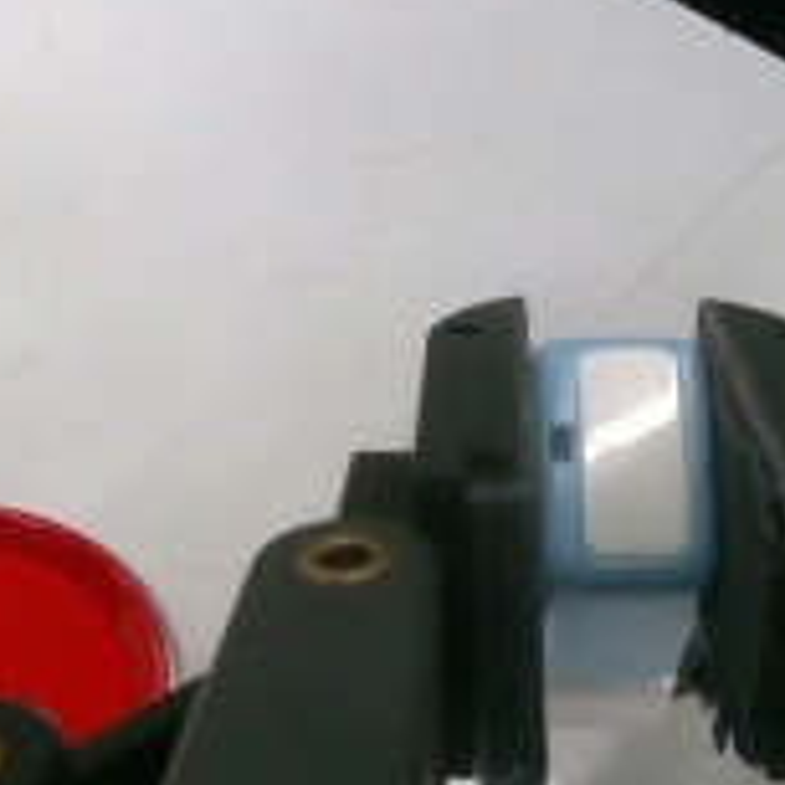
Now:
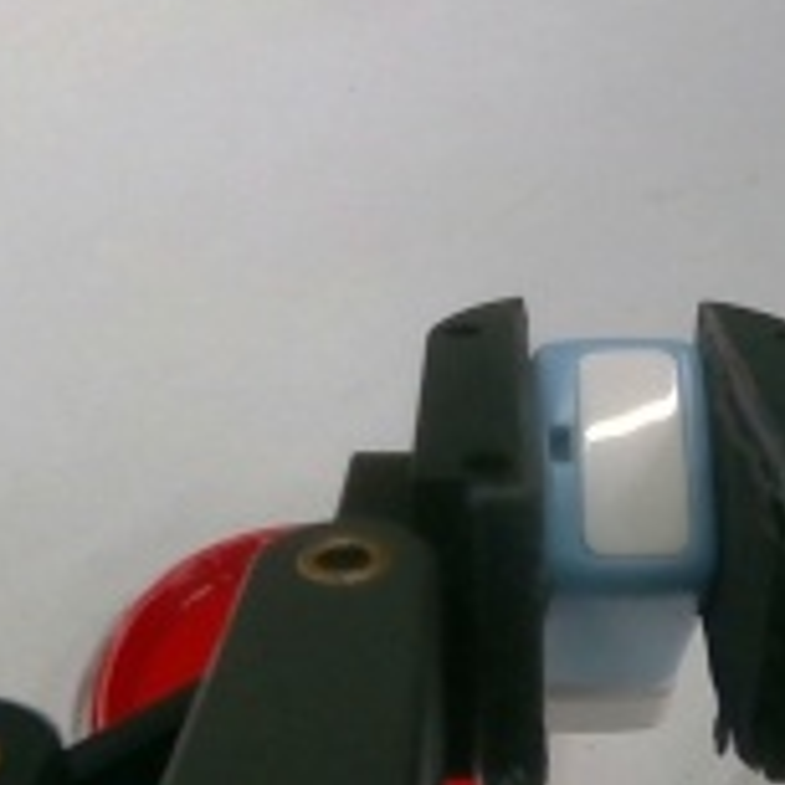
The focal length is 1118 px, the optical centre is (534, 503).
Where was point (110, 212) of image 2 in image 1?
out of view
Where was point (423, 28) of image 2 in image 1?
out of view
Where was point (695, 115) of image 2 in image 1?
[424, 77]
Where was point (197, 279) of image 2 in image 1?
out of view
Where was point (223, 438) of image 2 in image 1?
out of view
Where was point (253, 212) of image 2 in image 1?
out of view
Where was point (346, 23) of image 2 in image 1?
out of view
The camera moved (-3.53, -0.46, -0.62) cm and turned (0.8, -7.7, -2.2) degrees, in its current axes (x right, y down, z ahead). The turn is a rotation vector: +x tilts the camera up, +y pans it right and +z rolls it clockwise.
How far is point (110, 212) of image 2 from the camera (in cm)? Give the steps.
Same point in image 1: out of view, so can't triangulate
Depth by eye ≈ 27.9 cm
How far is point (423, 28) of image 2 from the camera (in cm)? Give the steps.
Same point in image 1: out of view, so can't triangulate
Depth by eye ≈ 37.2 cm
